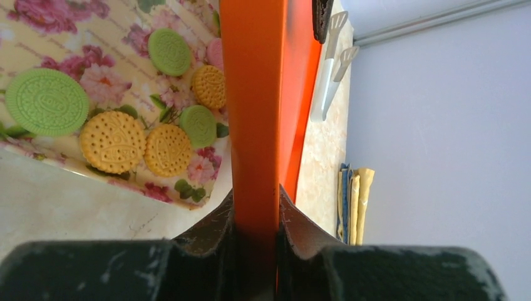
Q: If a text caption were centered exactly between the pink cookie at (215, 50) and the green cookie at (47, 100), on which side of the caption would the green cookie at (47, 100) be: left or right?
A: left
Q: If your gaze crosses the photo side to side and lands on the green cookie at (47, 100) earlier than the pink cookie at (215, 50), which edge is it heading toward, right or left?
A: right
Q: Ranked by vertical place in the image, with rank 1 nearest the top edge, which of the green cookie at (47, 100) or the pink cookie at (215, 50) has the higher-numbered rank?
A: the green cookie
